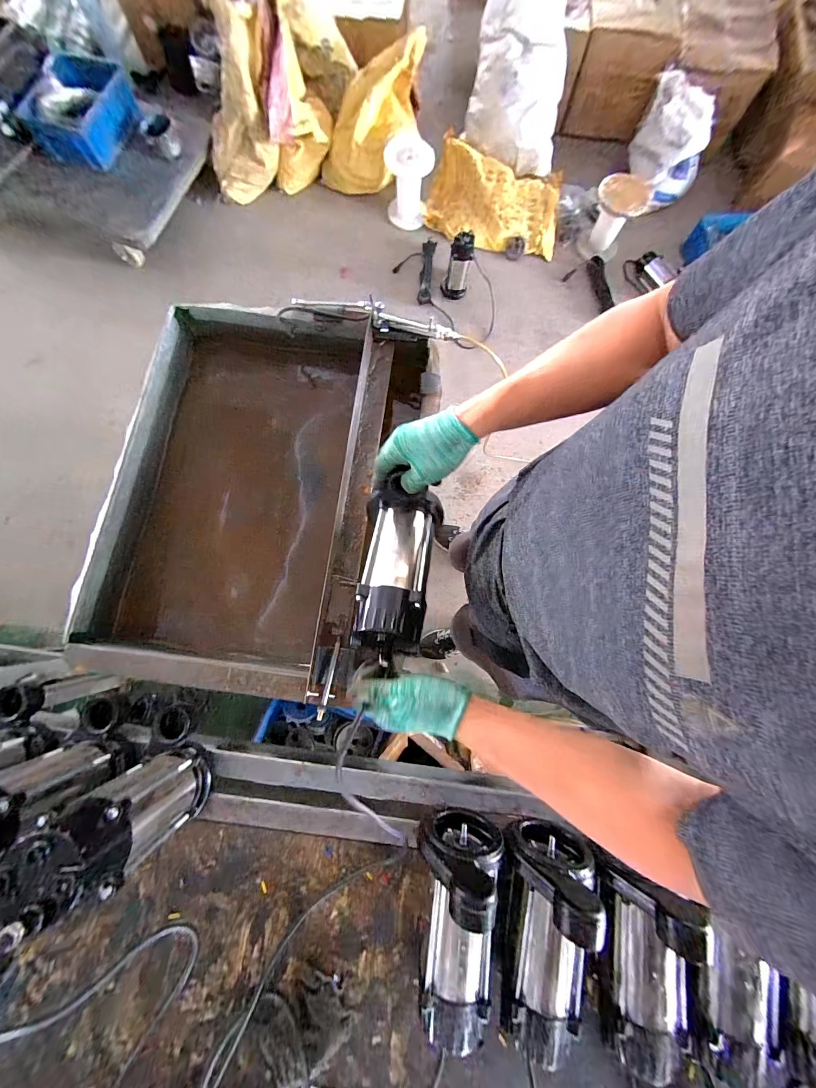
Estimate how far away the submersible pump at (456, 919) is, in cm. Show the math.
Edges: (461, 809), (461, 1058)
Actual size ~ 32.7 cm
Apparent size = 1058 - 809 = 249 px
Focal length ~ 350 px
Depth = focal length * actual size / apparent size = 350 * 32.7 / 249 = 46.0 cm
